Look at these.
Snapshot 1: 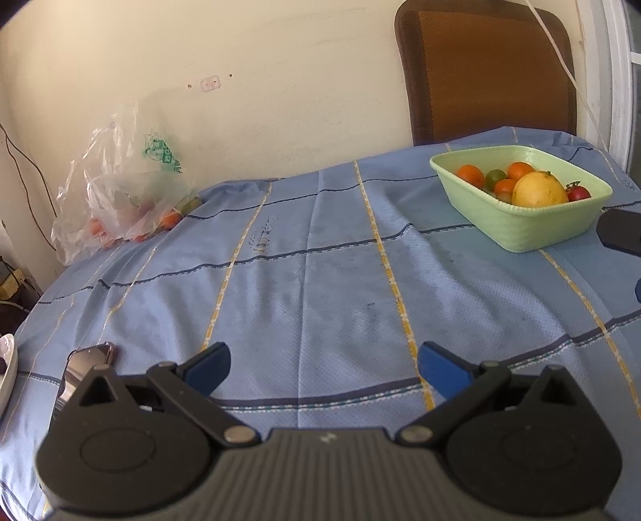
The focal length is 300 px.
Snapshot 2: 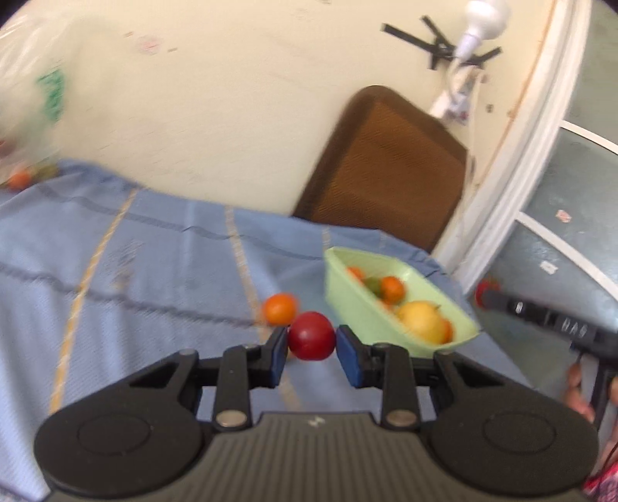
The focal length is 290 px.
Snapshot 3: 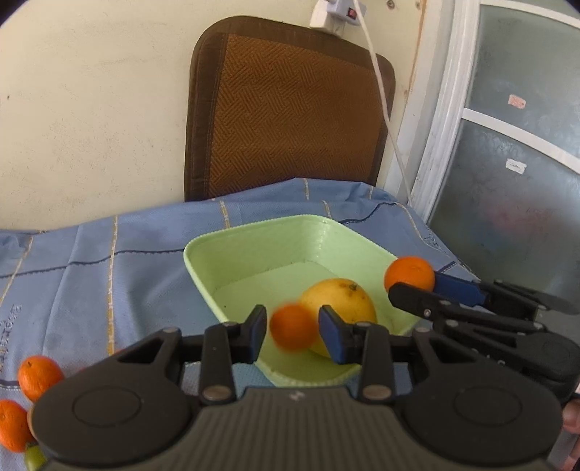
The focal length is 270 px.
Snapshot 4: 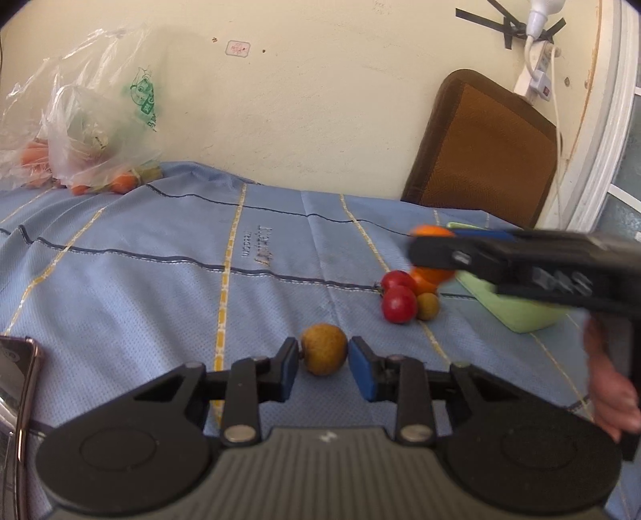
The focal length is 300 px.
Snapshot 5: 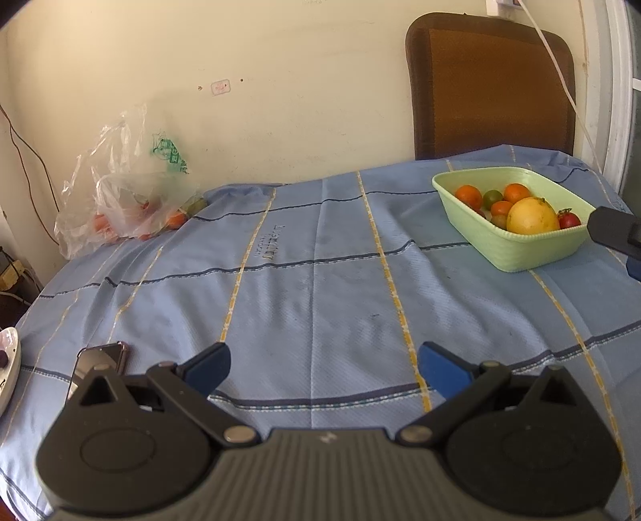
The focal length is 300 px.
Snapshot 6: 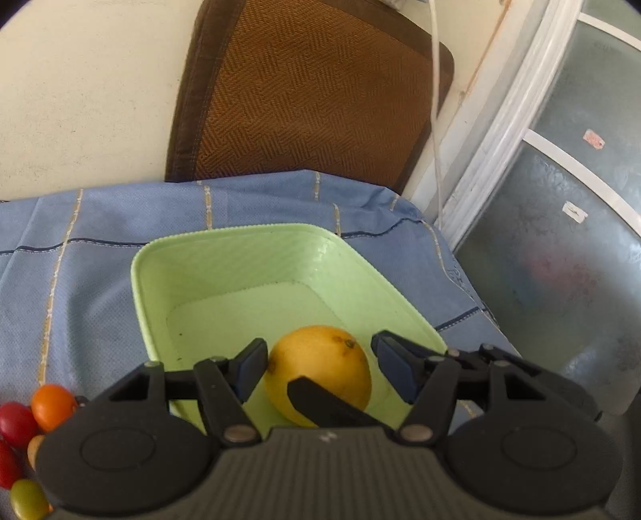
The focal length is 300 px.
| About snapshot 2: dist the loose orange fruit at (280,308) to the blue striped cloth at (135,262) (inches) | 5.8 |
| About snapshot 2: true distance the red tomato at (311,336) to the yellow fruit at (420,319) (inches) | 7.2 |
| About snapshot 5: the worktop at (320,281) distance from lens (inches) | 12.0 |
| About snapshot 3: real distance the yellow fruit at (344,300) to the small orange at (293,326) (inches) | 2.1 |
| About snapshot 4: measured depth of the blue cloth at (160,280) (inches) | 7.9 |
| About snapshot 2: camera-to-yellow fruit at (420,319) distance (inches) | 11.5 |
